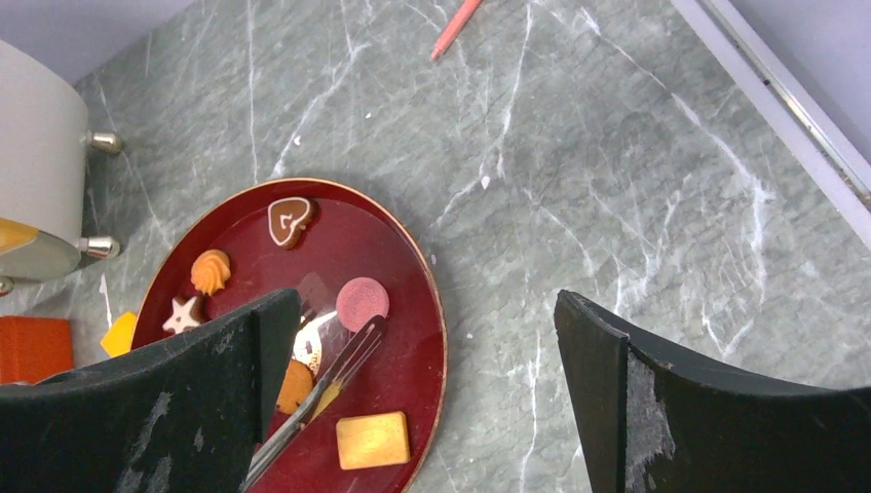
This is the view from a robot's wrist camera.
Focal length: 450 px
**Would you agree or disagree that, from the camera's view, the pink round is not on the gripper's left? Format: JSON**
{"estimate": "disagree"}

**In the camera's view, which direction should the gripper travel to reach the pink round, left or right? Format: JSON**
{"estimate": "left"}

